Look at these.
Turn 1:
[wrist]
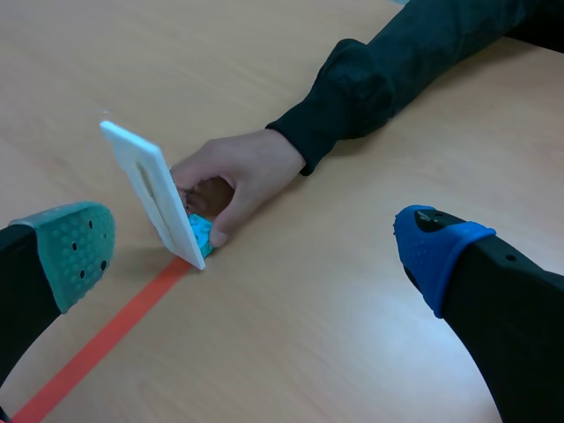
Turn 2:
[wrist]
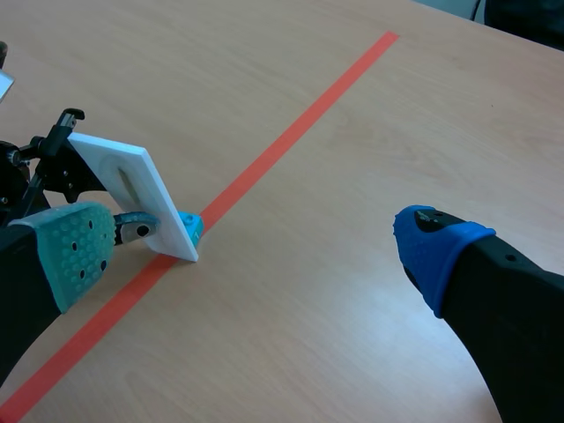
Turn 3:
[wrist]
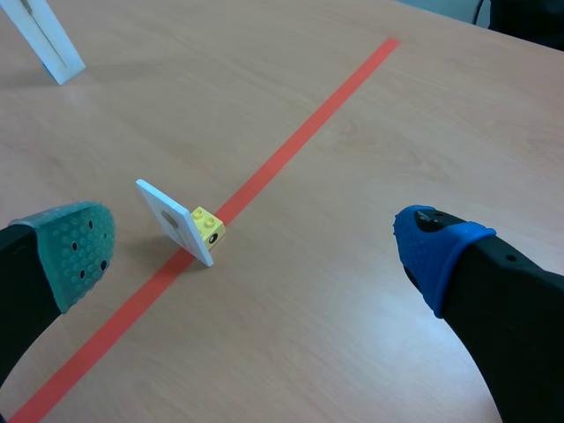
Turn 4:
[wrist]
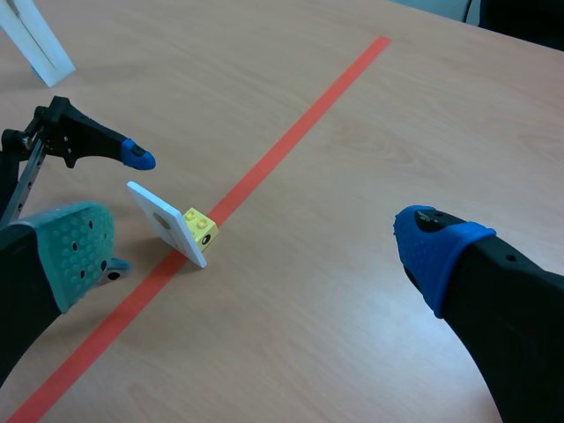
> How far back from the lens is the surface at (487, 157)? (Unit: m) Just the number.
0.383
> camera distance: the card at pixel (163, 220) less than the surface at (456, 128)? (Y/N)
Y.
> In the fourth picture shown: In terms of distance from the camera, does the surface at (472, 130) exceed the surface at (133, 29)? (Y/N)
N.
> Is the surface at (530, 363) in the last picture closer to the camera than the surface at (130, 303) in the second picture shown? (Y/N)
Y.
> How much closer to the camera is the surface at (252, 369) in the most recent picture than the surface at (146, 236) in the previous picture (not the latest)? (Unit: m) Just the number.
0.067
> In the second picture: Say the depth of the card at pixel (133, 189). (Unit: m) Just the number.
0.249
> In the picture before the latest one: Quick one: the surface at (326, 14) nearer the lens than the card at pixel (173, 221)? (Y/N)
N.
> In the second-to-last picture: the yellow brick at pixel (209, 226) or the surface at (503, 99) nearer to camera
yellow brick at pixel (209, 226)
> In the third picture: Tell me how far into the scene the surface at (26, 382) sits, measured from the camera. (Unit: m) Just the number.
0.277
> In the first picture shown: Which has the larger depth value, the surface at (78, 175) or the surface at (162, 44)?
surface at (162, 44)
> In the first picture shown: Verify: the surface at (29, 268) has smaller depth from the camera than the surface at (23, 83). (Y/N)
Y.
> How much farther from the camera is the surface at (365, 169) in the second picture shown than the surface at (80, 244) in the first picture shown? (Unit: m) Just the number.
0.277
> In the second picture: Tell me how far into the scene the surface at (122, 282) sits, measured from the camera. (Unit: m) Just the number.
0.311
